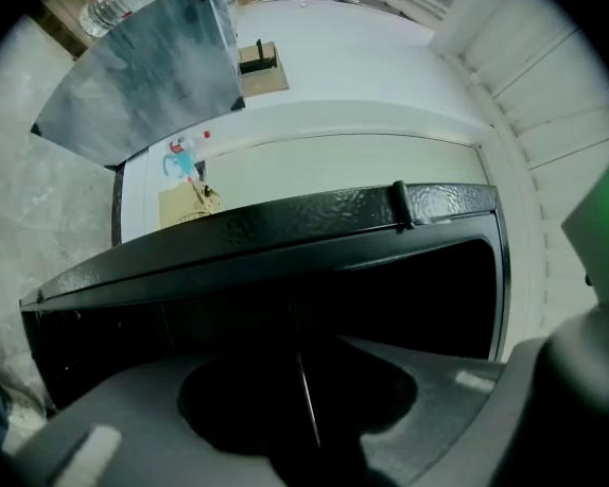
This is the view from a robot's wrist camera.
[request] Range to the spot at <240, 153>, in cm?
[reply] Approximately 73.3 cm.
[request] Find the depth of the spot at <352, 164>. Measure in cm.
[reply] I'd say 76.0 cm.
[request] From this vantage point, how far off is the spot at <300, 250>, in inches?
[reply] 2.5 in from the camera.
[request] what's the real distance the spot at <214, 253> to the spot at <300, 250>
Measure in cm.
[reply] Around 3.6 cm, point to point.
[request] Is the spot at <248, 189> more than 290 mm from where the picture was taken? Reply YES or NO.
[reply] YES.
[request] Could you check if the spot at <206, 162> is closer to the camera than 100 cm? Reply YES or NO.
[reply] YES.
